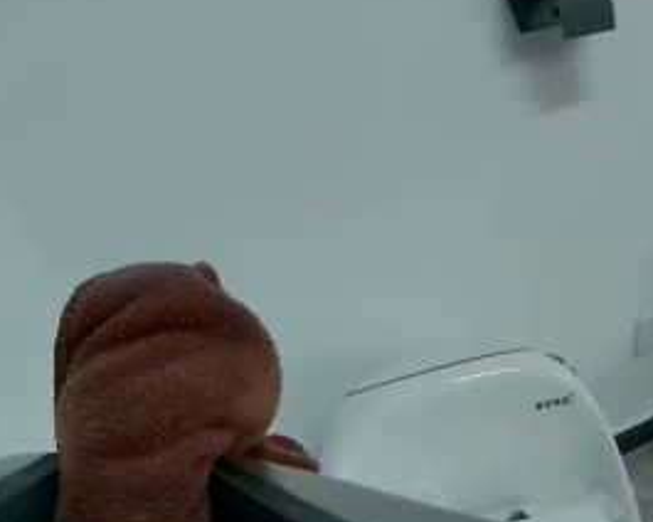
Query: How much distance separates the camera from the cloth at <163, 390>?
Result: Approx. 3.3 inches
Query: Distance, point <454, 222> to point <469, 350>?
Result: Approx. 10.1 inches
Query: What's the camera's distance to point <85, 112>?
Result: Approx. 22.4 inches
